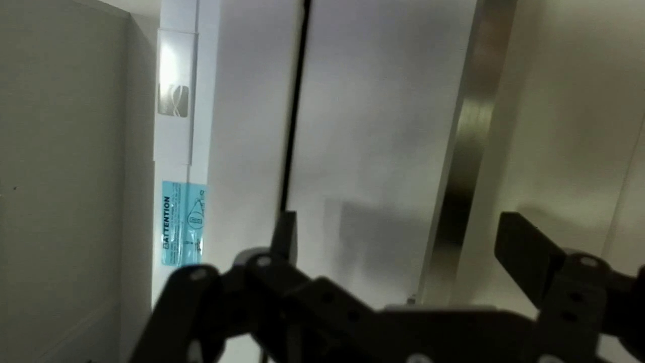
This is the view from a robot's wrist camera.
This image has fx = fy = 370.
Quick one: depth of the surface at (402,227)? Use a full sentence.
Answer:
The depth of the surface at (402,227) is 7.1 in.
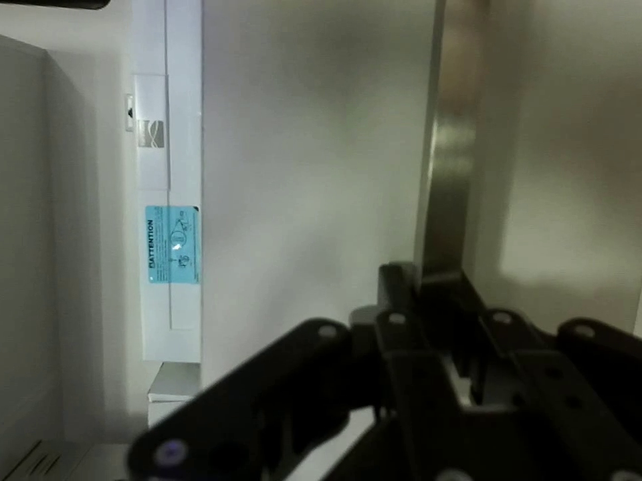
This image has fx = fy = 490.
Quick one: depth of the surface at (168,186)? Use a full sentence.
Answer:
The depth of the surface at (168,186) is 22.2 in.
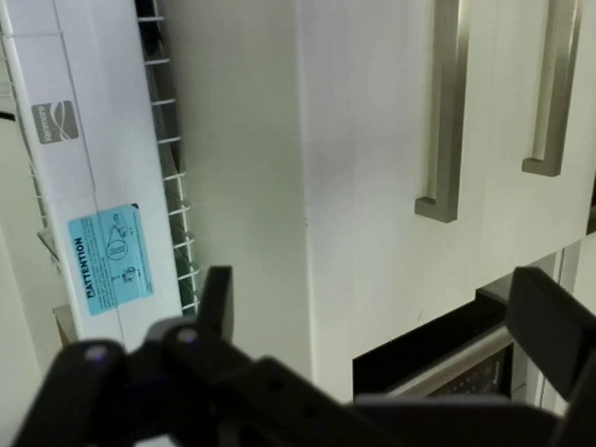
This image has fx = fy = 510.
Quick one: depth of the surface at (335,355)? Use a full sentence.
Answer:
The depth of the surface at (335,355) is 15.6 in.
